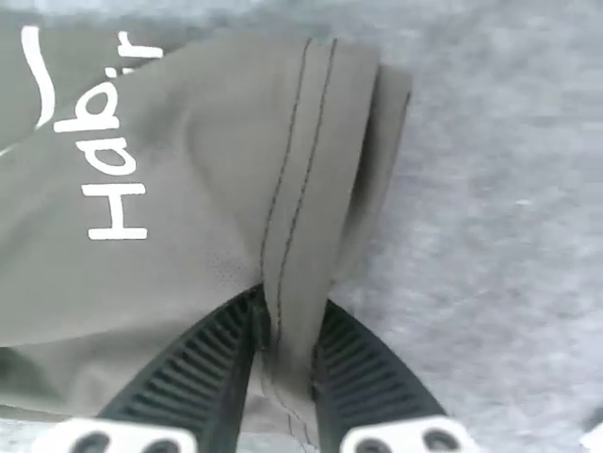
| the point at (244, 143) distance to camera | 13.3 centimeters |
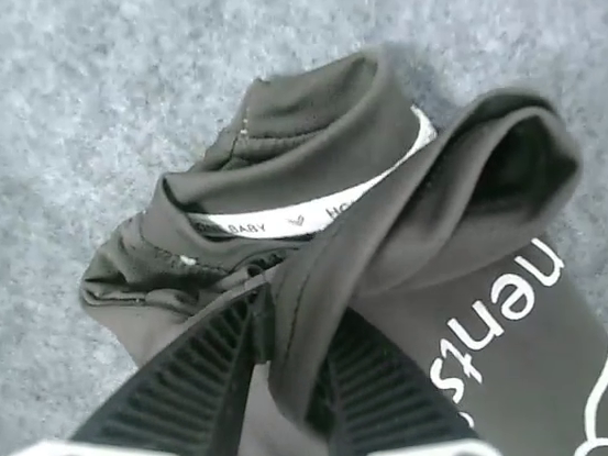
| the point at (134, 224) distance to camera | 15.2 centimeters |
